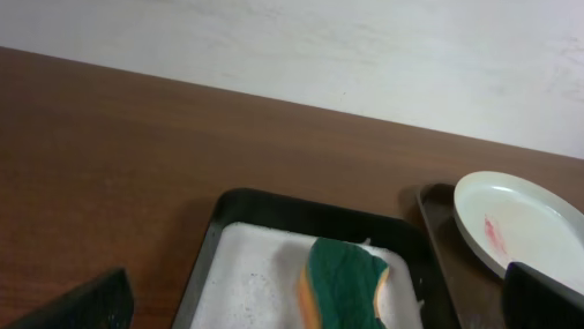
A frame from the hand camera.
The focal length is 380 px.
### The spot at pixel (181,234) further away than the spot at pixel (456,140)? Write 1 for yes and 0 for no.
0

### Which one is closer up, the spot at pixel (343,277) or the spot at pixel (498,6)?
spot at pixel (343,277)

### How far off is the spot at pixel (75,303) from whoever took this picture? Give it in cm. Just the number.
7.9

